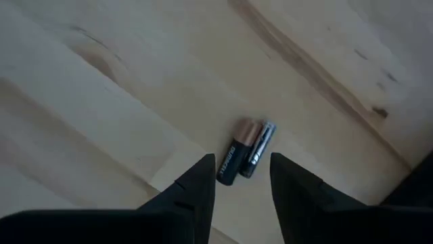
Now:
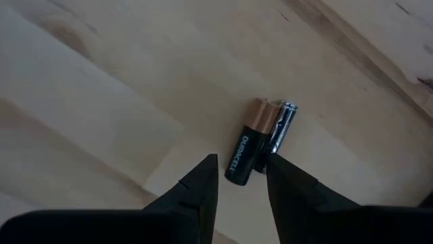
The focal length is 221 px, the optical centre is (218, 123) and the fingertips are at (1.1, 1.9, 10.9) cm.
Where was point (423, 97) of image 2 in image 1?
[377, 123]
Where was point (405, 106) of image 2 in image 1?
[363, 129]
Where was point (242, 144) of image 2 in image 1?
[230, 153]
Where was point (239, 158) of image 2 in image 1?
[227, 164]
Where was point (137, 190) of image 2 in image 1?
[143, 185]
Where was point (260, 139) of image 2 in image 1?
[243, 150]
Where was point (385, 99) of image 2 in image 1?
[347, 123]
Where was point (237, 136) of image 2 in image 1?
[226, 146]
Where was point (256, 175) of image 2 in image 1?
[241, 178]
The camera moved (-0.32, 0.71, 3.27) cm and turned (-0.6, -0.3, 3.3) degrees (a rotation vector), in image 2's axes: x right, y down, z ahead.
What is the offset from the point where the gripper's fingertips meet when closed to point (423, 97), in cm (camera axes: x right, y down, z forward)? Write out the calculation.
Match in image 1: (377, 123)
Lens distortion: small
Without the rotation = (377, 123) rotated by (0.6, 0.3, -3.3) degrees = (378, 111)
Parallax in x = 378 - 423 = -45 px
Pixels from centre = 378 - 218 = 160 px
Depth = (focal length · move right - pixels from centre · move ahead) / parallax = (221 · (-0.32) - 160 · 3.27) / (-45) = (-70.72 - 523.2) / (-45) = -593.92 / (-45) = 13.2 cm
Right of the camera ≈ 12.4 cm
Down from the camera ≈ -1.5 cm
From the fingertips = (right, down, depth) - fingertips = (12.4, -1.5, 13.2) - (1.1, 1.9, 10.9) = (11.3, -3.4, 2.3) cm
Would the fingertips close on that exact spot? no
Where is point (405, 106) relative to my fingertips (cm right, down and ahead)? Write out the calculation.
Match in image 1: (363, 129)
Lens distortion: small
Without the rotation = (363, 129) rotated by (0.6, 0.3, -3.3) degrees = (365, 118)
Parallax in x = 365 - 405 = -40 px
Pixels from centre = 365 - 218 = 147 px
Depth = (focal length · move right - pixels from centre · move ahead) / parallax = (221 · (-0.32) - 147 · 3.27) / (-40) = (-70.72 - 480.69) / (-40) = -551.41 / (-40) = 13.8 cm
Right of the camera ≈ 11.9 cm
Down from the camera ≈ -1.1 cm
From the fingertips = (right, down, depth) - fingertips = (11.9, -1.1, 13.8) - (1.1, 1.9, 10.9) = (10.8, -3.0, 2.9) cm
Would the fingertips close on that exact spot? no
